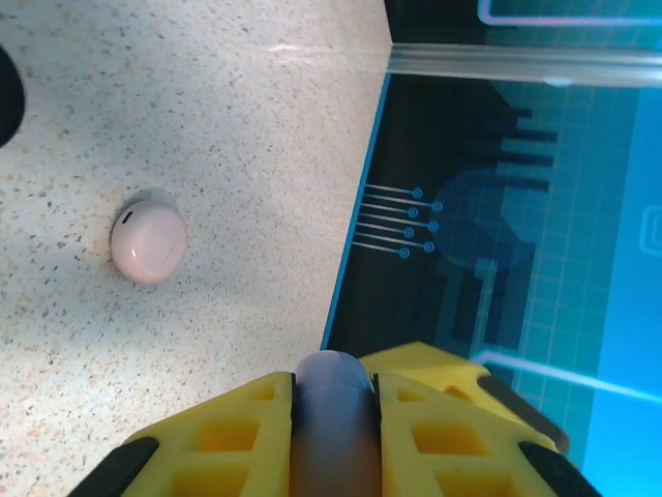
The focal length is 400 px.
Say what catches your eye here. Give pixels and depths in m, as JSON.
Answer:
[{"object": "closed lilac charging case", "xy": [333, 435], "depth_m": 0.070}, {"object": "closed pale pink case", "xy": [148, 240], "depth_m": 0.226}]

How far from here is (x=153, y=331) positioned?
0.271m

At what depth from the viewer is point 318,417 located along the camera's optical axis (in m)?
0.072

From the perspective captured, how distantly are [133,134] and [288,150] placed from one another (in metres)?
0.200

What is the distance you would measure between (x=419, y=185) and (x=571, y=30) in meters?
0.330

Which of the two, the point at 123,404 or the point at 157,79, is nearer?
the point at 157,79

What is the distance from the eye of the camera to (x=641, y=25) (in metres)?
0.584

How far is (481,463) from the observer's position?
0.057 m

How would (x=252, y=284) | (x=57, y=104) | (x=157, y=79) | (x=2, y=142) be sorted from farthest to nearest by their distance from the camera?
(x=252, y=284) → (x=157, y=79) → (x=57, y=104) → (x=2, y=142)

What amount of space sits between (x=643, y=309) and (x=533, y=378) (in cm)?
18.9

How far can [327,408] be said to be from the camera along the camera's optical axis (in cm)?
7.3

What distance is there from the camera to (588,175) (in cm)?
64.4

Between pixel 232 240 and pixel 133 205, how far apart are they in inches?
4.79

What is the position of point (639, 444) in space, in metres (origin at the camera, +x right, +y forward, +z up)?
(0.431, 0.557, -0.274)

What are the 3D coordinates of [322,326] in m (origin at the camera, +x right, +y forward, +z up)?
(-0.014, 0.627, -0.122)

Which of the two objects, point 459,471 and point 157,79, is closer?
point 459,471

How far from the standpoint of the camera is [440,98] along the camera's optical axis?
29.16 inches

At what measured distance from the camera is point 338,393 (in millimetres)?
76
